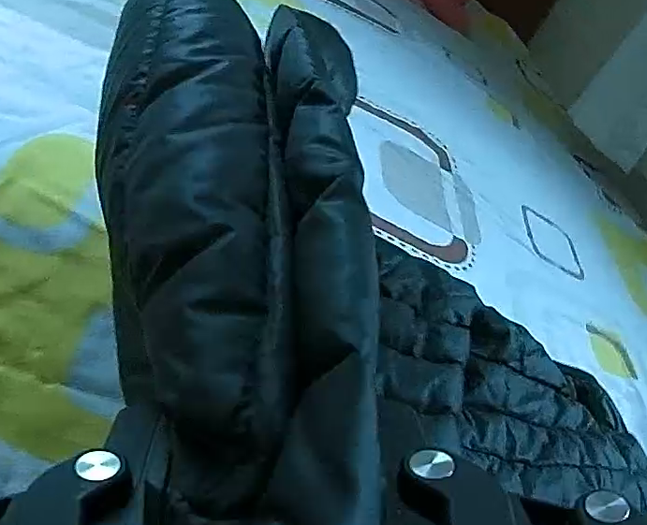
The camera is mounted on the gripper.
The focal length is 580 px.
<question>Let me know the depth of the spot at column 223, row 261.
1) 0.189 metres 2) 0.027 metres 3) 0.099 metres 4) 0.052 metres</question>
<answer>3) 0.099 metres</answer>
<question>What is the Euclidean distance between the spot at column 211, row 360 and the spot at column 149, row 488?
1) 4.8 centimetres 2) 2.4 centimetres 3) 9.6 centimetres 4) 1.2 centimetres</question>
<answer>2) 2.4 centimetres</answer>
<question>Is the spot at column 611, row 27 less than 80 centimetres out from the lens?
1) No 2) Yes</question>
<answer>1) No</answer>
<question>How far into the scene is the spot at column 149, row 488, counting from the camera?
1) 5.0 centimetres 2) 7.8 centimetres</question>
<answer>2) 7.8 centimetres</answer>
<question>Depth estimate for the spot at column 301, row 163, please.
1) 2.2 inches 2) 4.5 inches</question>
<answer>2) 4.5 inches</answer>
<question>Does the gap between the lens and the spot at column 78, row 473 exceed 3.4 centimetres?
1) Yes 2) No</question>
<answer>1) Yes</answer>
